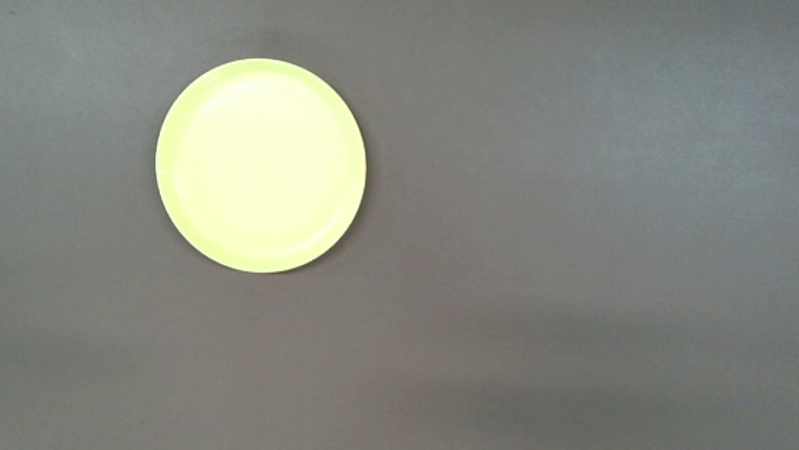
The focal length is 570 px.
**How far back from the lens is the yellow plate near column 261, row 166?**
~20.0 inches.

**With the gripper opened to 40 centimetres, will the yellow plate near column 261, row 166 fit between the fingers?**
Yep.

